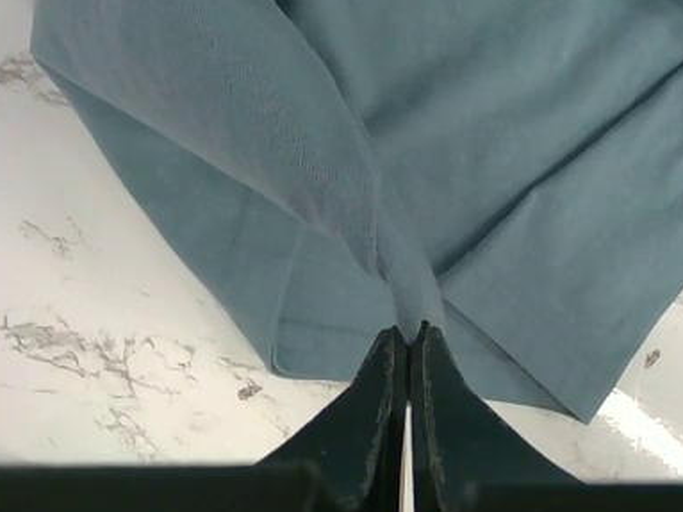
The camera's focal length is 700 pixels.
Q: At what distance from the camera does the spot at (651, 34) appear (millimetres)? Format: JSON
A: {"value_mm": 257}
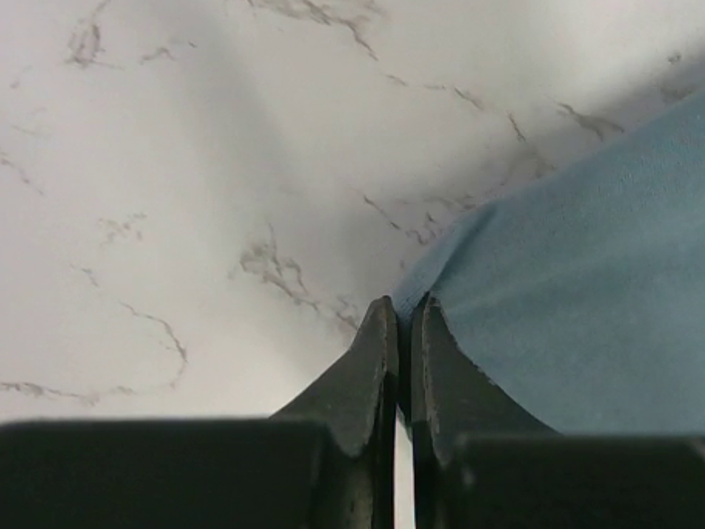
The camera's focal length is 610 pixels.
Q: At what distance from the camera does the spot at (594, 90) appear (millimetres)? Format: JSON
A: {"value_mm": 156}
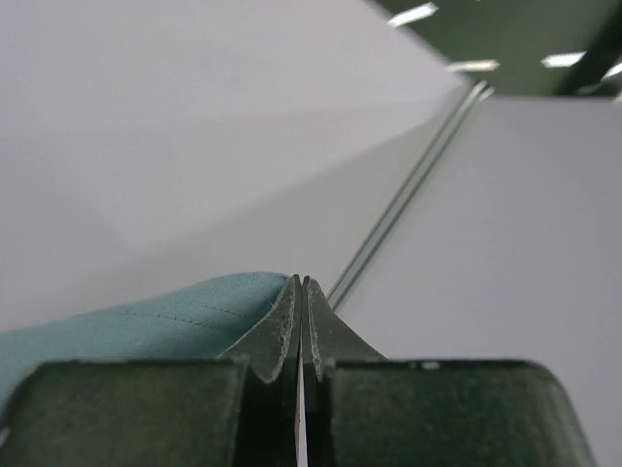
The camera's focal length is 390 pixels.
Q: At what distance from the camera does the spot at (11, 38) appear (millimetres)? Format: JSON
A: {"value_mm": 515}
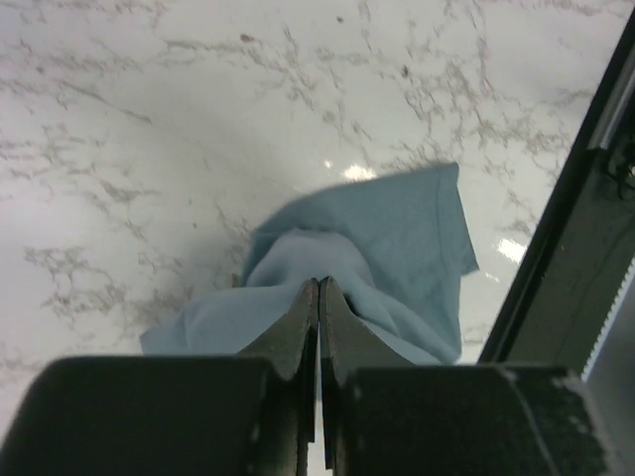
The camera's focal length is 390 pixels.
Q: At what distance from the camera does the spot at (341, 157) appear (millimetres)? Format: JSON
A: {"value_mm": 399}
